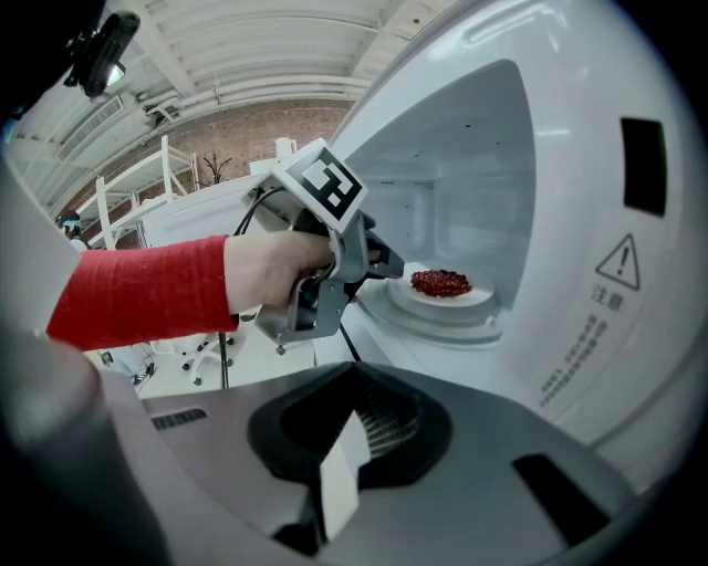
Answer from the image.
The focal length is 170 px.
So which is further, point (247,195) or point (267,152)?

Point (267,152).

How far does point (256,374) lie from the point of view of this shot?

Approx. 940 mm.

how far away is point (251,346) from the camera in this shot

Approx. 1170 mm.

how far point (256,374) from point (267,152)

Approx. 2086 mm.

what depth is point (305,158) at

Approx. 97 mm.

In the actual world, point (246,186) is how far from point (305,158)?

Approx. 168 mm.

Say which is nearer to the lens: point (207,350) or point (246,186).

Point (246,186).

